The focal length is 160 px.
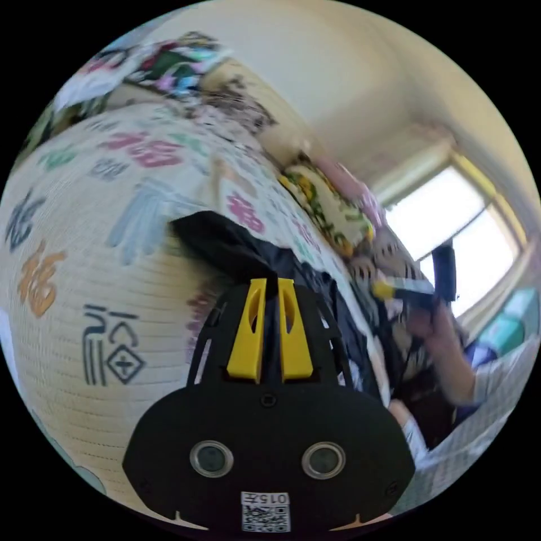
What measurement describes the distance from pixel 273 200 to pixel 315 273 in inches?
13.06

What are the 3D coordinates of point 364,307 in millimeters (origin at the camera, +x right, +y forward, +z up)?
(470, 724, -165)

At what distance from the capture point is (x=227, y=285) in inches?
7.76

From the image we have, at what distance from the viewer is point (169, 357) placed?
4.19 inches

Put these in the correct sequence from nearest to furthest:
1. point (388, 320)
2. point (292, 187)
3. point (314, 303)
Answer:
point (314, 303) < point (388, 320) < point (292, 187)

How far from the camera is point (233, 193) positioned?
344mm

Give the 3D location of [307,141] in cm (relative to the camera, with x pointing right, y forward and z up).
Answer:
(34.5, 124.2, 137.0)

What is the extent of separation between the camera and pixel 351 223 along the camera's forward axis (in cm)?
91.6

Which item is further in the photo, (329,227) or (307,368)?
(329,227)

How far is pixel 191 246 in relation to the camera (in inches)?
7.15

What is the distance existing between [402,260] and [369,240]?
292mm

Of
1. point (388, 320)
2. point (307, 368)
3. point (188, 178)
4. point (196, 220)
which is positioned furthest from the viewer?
point (388, 320)

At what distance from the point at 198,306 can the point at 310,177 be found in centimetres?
119.4

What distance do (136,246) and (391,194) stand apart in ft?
6.567

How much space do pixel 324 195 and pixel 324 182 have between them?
0.126 m

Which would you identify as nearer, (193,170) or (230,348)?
(230,348)

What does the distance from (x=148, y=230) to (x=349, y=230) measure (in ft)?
3.410

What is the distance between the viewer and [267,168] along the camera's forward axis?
3.097ft

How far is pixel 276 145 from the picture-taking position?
1.210 m

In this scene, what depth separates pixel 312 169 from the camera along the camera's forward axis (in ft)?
3.721

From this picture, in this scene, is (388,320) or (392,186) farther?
(392,186)

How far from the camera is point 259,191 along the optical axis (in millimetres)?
511

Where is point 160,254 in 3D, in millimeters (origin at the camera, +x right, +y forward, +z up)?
(-125, 147, 23)
